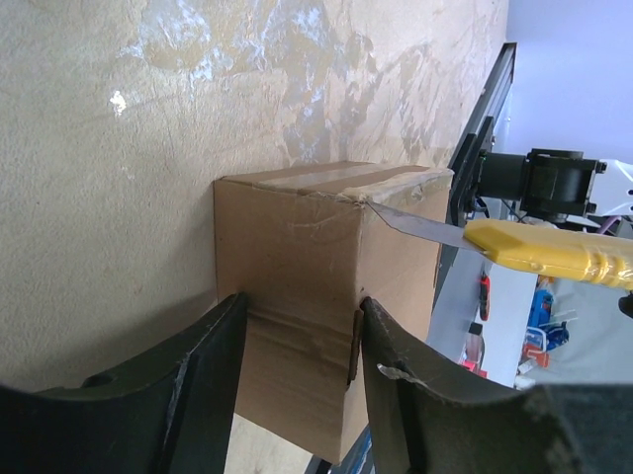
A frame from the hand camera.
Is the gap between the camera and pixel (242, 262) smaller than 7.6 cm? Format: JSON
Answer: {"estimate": false}
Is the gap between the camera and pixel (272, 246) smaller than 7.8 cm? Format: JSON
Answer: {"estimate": false}
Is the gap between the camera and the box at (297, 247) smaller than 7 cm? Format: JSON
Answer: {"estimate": false}
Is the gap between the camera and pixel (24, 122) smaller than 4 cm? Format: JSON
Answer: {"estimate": false}
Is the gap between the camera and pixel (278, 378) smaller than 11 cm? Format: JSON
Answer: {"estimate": false}
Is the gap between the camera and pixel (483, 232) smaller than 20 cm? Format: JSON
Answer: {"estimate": true}
